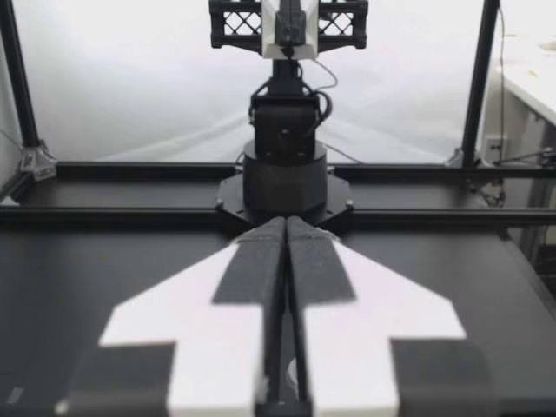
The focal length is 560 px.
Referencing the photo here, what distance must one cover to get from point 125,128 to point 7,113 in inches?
8.04

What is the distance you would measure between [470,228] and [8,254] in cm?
62.8

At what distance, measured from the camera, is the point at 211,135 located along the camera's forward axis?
1.062 m

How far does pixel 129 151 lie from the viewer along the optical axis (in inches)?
41.84

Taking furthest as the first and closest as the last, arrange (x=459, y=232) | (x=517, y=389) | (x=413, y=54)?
(x=413, y=54)
(x=459, y=232)
(x=517, y=389)

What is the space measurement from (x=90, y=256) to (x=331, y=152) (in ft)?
1.698

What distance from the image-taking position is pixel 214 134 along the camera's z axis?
106.0cm

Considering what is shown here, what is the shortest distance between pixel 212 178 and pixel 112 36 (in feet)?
0.994

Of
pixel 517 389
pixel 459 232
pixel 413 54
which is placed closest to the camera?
pixel 517 389

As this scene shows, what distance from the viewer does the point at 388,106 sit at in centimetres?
103.2

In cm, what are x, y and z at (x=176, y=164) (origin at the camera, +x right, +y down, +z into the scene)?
(-20.5, -7.1, 96.2)

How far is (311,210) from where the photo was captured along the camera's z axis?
762mm

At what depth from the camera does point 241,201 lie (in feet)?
2.594

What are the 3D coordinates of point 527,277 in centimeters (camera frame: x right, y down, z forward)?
(28.4, 8.8, 67.6)

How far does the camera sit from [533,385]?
517 millimetres

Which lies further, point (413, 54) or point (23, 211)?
point (413, 54)

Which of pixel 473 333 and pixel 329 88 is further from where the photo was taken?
pixel 329 88

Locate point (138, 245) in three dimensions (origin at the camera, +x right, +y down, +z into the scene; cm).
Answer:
(-21.1, 5.4, 74.5)

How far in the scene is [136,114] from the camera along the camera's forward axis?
1.030 meters

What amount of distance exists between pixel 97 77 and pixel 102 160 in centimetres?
16.0

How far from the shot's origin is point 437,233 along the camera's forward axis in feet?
2.541

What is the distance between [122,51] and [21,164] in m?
0.261
